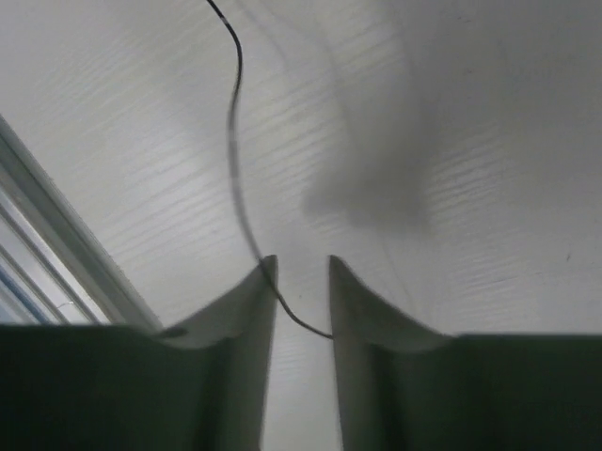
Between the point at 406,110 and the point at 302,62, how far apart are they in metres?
0.045

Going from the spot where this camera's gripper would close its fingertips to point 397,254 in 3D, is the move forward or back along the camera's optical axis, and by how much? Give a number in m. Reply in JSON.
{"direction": "forward", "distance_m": 0.028}

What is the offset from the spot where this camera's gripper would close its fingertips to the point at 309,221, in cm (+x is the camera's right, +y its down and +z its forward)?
(0.3, -1.8, 3.0)

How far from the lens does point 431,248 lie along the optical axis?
17.2 cm

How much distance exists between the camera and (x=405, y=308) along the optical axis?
0.629 feet

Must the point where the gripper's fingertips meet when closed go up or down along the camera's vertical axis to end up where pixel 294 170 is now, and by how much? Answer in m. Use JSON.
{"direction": "up", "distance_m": 0.041}

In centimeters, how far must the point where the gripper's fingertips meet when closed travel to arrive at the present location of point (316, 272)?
4.6

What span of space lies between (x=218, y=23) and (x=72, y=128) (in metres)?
0.098

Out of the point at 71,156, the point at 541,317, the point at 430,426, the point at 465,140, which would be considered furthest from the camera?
the point at 71,156

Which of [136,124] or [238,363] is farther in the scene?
[136,124]

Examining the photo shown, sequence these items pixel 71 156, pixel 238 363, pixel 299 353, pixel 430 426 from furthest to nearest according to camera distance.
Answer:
pixel 299 353, pixel 71 156, pixel 238 363, pixel 430 426

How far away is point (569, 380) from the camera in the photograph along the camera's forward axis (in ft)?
0.110

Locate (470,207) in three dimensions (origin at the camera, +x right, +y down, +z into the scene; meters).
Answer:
(0.069, -0.006, 0.158)

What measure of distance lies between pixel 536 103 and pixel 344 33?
0.074 m

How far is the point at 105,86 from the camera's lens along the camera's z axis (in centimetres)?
17.1

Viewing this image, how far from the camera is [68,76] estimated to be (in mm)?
173

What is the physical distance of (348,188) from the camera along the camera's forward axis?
16.7 centimetres

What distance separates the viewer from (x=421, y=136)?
0.489ft

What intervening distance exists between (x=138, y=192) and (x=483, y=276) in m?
0.177

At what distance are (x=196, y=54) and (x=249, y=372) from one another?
0.129m

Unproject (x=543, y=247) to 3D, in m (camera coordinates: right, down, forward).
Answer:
(0.101, 0.011, 0.160)

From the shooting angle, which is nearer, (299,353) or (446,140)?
(446,140)

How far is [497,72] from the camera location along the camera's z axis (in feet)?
0.436

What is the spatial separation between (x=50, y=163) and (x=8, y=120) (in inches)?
1.10

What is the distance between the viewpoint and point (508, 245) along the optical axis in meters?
0.163

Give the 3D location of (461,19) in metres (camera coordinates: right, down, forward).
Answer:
(0.052, -0.069, 0.128)
